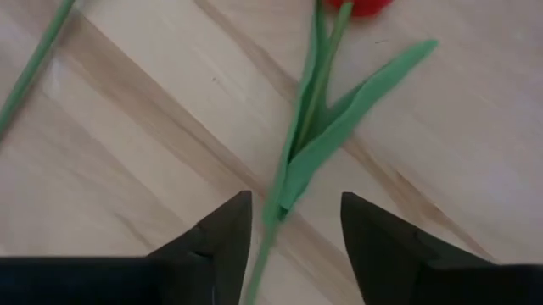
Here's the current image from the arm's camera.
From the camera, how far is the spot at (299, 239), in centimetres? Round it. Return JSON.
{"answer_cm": 14}
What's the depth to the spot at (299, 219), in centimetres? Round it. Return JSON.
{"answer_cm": 14}
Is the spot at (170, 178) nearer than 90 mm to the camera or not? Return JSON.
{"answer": false}
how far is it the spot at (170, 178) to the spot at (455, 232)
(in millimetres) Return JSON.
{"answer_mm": 141}
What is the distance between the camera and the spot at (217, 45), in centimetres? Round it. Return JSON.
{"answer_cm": 13}
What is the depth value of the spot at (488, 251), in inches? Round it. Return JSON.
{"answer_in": 5}
